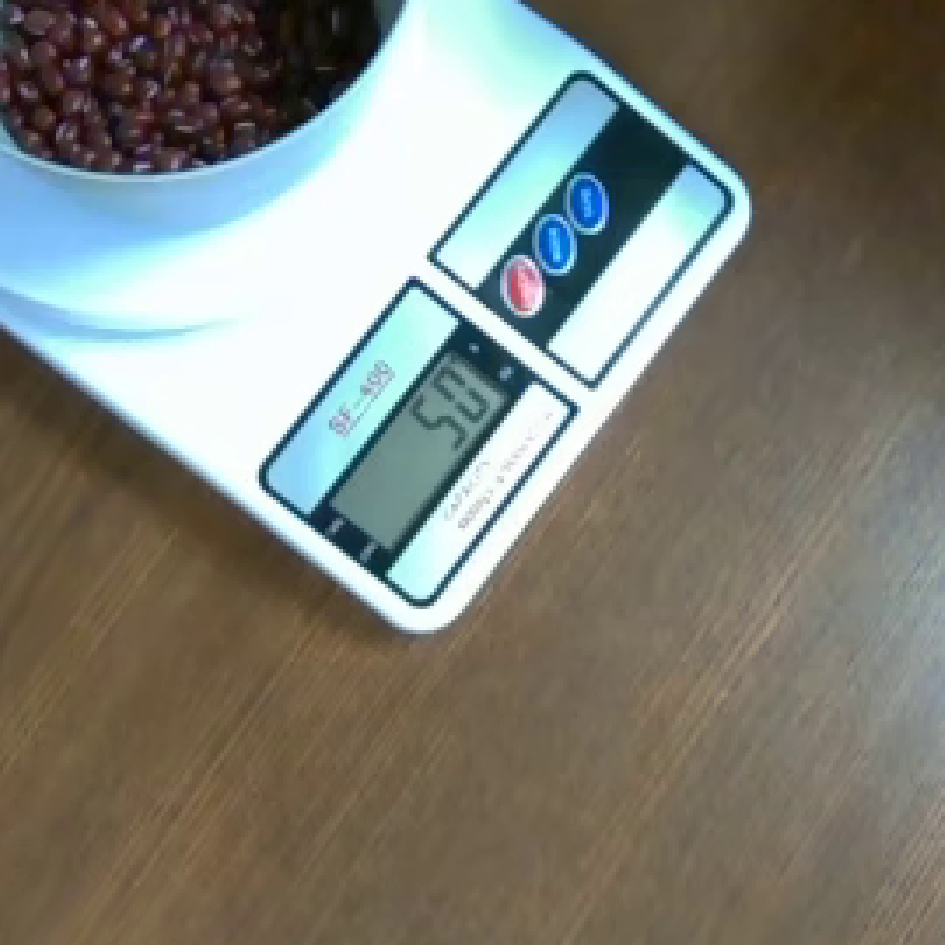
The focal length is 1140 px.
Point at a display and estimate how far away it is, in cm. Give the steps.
Location: (449, 414)
Endpoints: (360, 526), (480, 376)
Apparent span = √((480 − 360)² + (526 − 376)²) = 192 px
Actual span ≈ 5.0 cm
Distance from the camera = focal length × actual span / apparent span = 1140 × 5.0 / 192 = 29.7 cm
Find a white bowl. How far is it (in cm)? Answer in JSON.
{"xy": [138, 194], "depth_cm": 24.2}
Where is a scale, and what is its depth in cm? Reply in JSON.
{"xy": [379, 344], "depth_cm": 29.3}
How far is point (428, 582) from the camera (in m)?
0.291
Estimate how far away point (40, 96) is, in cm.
27.1
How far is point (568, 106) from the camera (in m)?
0.301
